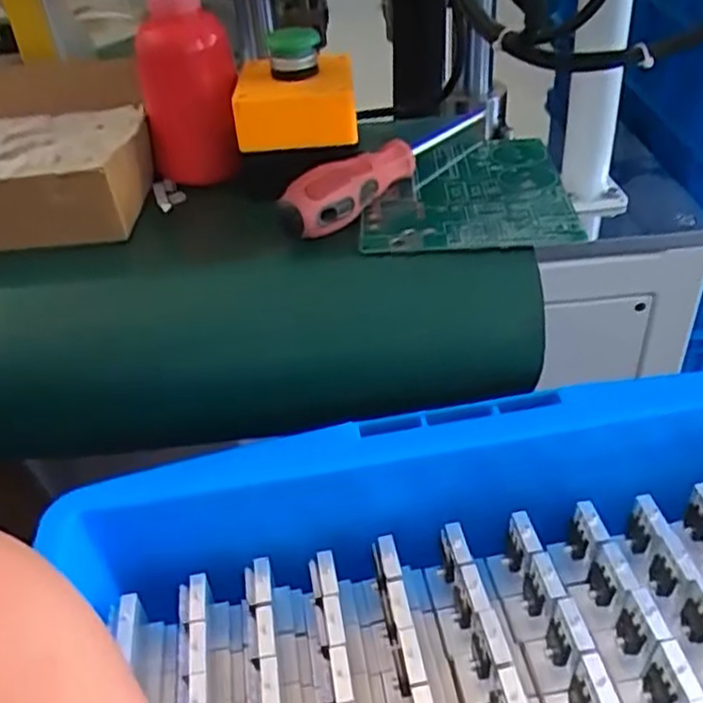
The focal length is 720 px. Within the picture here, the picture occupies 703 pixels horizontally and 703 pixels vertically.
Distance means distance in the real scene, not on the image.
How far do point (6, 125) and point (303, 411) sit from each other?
1.245ft

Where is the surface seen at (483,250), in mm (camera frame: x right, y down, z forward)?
(71, -55, 391)

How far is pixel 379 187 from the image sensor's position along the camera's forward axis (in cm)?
42.8

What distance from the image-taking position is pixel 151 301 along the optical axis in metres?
0.399

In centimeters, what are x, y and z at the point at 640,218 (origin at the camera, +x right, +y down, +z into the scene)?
(27.3, -12.6, 68.3)

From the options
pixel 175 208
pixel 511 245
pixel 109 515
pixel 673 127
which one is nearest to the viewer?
pixel 109 515

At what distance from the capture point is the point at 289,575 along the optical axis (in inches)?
14.75

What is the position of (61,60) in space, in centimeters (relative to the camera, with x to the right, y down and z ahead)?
(-24.7, -24.8, 61.6)

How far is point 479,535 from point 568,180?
38.8cm

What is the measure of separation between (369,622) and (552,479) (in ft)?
0.385

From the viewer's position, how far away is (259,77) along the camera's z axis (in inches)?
18.28

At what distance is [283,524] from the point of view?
0.360 metres

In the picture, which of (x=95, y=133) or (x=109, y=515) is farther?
(x=95, y=133)

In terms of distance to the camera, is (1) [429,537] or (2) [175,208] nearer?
(1) [429,537]

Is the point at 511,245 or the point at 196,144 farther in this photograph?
the point at 196,144

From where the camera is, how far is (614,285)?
0.605 m

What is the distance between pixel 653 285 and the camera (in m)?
0.610

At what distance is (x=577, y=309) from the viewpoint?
61.8 centimetres

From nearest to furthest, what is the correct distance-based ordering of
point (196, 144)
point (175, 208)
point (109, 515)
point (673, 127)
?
point (109, 515) < point (175, 208) < point (196, 144) < point (673, 127)

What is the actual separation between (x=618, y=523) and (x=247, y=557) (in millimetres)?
196

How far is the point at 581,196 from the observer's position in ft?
2.042

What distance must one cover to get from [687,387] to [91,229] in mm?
336

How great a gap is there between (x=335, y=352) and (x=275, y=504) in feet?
0.281
